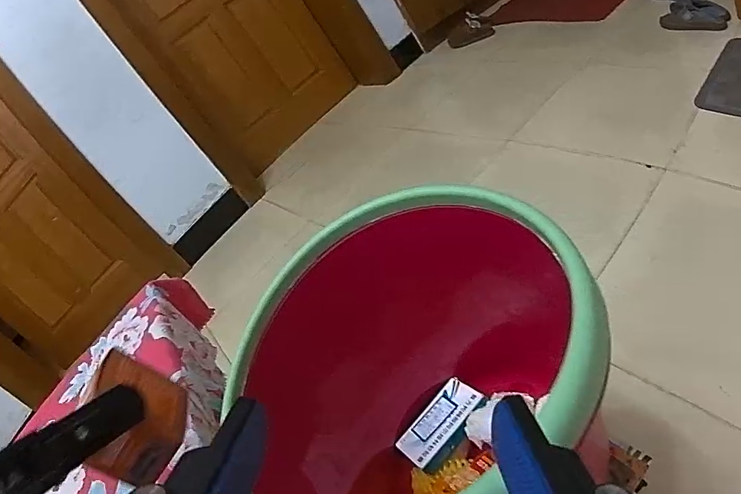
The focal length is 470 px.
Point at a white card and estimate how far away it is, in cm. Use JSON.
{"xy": [437, 428], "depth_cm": 42.3}
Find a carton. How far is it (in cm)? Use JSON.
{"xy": [153, 428], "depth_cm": 18.8}
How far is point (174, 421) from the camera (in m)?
0.20
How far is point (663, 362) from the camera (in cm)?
65.7
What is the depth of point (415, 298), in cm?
37.6
